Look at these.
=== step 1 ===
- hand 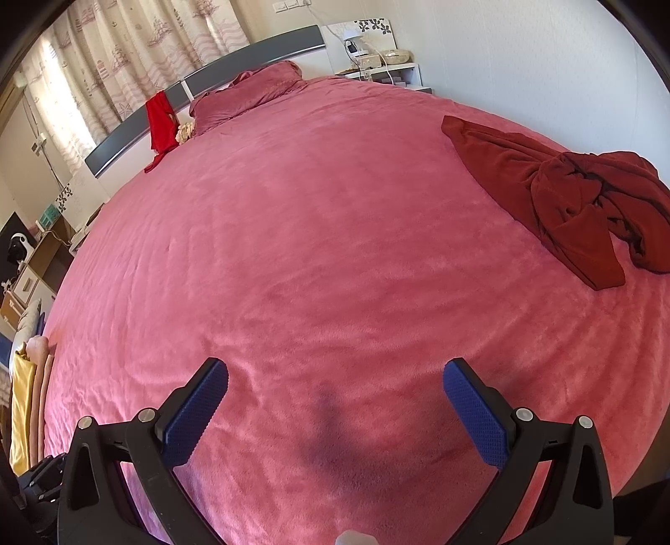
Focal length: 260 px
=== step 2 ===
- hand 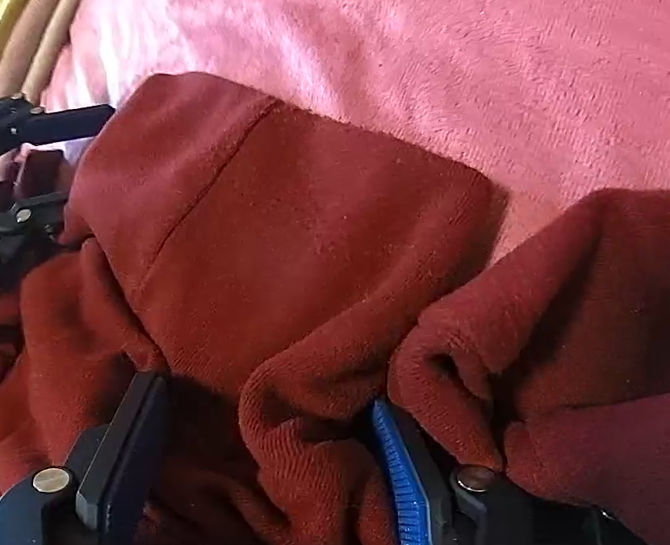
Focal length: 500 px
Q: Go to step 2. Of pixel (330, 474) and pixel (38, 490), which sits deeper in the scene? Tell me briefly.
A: Pixel (330, 474), by depth.
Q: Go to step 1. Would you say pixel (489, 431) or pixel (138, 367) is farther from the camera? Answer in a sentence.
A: Pixel (138, 367) is deeper.
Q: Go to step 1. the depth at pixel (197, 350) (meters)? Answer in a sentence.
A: The camera is 0.239 m from pixel (197, 350).
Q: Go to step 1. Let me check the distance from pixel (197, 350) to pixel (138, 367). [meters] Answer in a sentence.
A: I'd say 0.100 m.
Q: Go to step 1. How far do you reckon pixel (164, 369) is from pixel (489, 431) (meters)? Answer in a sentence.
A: It's about 0.294 m.
